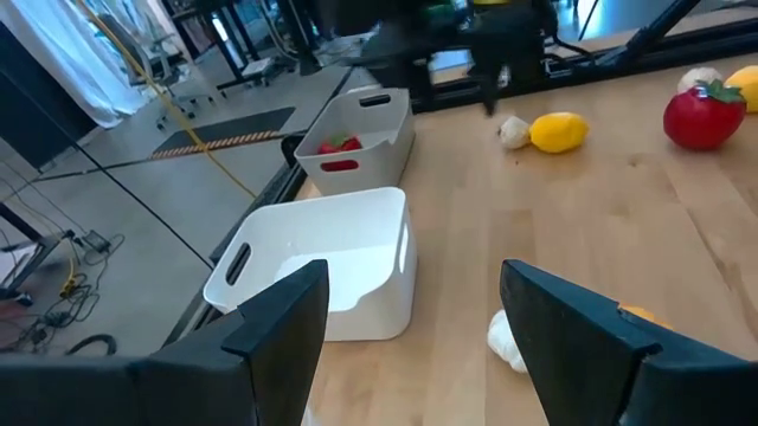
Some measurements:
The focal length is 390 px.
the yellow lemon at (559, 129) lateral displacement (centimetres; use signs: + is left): -20.6
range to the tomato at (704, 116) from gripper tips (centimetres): 44.0
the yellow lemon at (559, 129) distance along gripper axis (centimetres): 38.0
